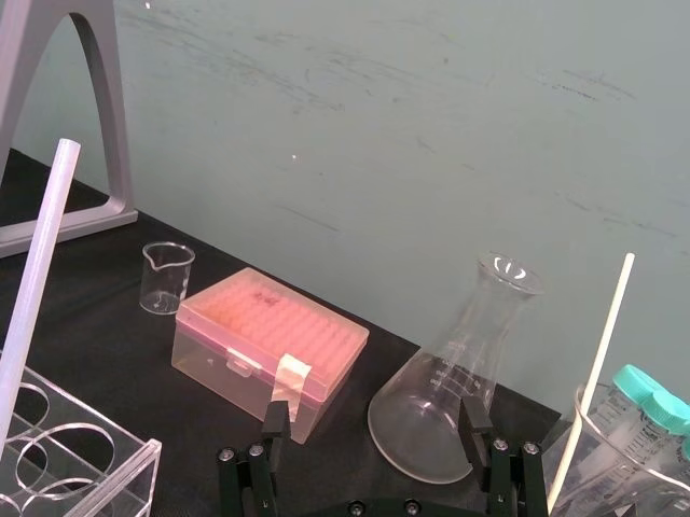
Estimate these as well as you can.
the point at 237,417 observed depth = 28 cm.
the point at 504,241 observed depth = 62 cm.
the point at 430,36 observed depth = 57 cm.
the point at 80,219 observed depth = 40 cm.
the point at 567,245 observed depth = 59 cm.
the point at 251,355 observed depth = 27 cm.
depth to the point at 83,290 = 34 cm.
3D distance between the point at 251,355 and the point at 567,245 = 50 cm.
